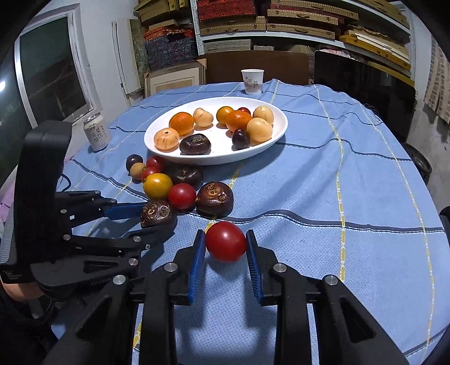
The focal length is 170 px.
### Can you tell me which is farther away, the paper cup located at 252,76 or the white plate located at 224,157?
the paper cup

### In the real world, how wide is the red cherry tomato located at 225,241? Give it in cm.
3 centimeters

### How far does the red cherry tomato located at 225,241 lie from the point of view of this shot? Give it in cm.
11 centimeters

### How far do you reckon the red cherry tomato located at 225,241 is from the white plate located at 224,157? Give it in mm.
119 millimeters

